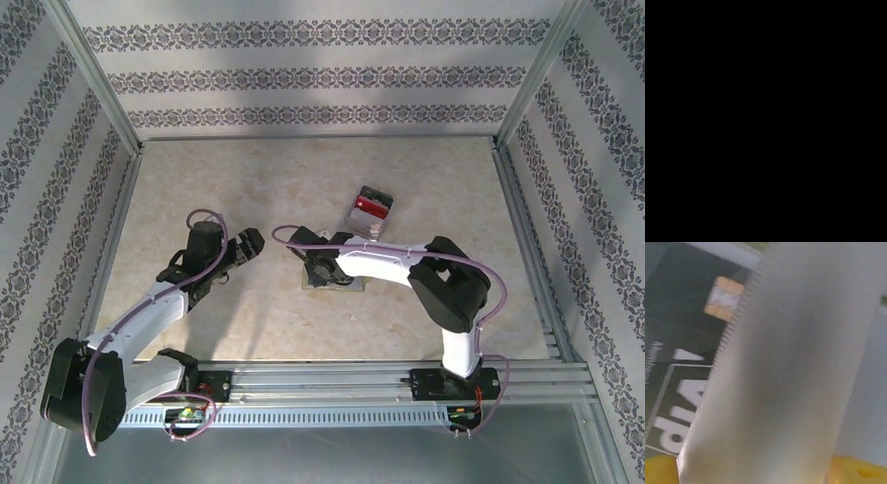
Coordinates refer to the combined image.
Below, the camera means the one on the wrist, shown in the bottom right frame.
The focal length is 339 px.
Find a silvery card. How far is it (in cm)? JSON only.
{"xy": [777, 377], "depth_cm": 9.3}
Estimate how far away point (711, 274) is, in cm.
9.4
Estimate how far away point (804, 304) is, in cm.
9.5
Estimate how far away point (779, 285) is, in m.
0.096
